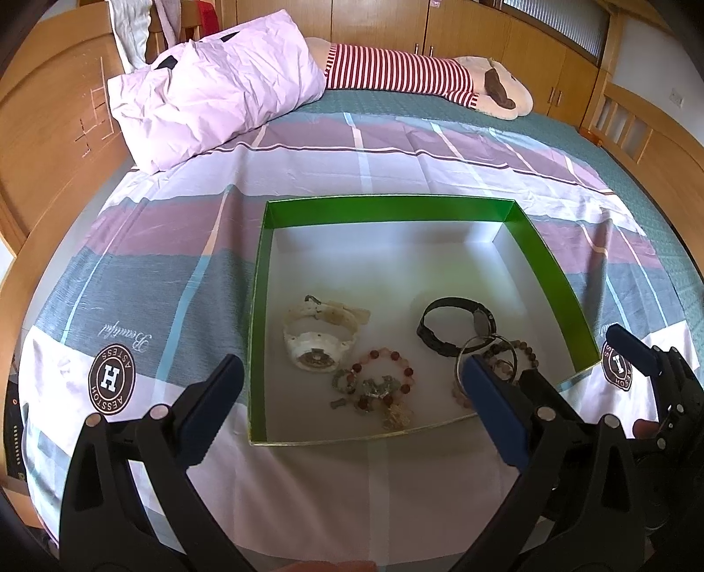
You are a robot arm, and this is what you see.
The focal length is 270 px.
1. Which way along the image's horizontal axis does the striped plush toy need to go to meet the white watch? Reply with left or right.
Left.
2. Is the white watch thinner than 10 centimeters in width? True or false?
True.
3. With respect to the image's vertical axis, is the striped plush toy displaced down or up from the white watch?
Up.
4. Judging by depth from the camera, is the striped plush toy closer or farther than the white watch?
Farther.
